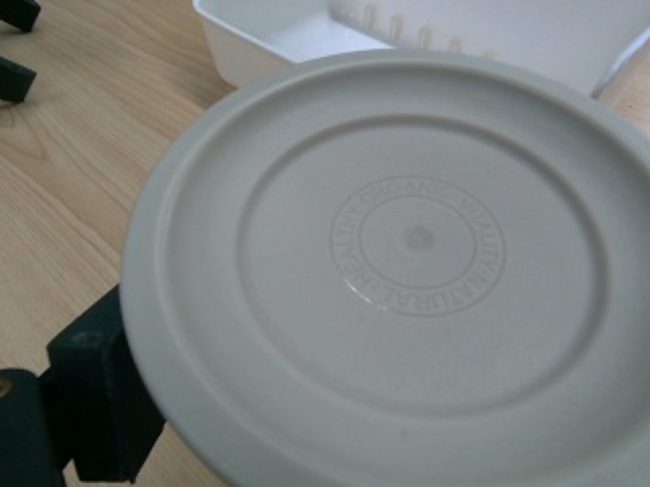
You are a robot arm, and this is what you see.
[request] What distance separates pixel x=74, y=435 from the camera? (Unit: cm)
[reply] Roughly 6.9 cm.
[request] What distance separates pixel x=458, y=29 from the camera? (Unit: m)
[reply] Roughly 0.284 m.
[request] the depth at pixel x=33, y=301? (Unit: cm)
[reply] Roughly 19.5 cm.
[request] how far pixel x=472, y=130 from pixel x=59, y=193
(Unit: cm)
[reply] Roughly 22.1 cm.
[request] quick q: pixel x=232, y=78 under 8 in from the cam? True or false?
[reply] False.
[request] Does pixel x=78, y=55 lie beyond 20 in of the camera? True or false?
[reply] False.
